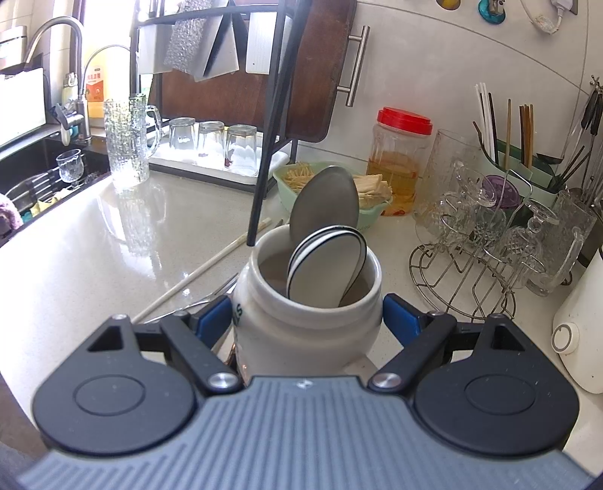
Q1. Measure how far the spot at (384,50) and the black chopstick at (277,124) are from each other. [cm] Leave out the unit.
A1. 24

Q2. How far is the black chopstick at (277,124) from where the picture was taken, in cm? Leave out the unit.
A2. 39

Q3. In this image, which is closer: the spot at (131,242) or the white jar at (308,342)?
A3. white jar at (308,342)

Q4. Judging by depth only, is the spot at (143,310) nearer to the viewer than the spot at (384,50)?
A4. yes

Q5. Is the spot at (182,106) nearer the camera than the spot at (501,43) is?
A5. no

